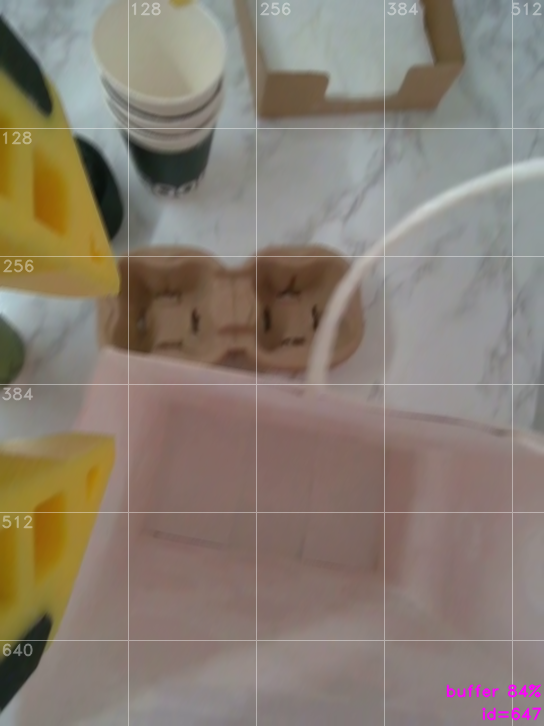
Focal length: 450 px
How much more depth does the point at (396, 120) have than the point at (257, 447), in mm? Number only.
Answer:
84
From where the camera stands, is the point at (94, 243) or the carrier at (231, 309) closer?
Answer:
point at (94, 243)
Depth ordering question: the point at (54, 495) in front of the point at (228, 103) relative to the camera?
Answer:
yep
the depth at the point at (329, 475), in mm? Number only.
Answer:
404
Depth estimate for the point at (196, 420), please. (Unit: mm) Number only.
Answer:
394
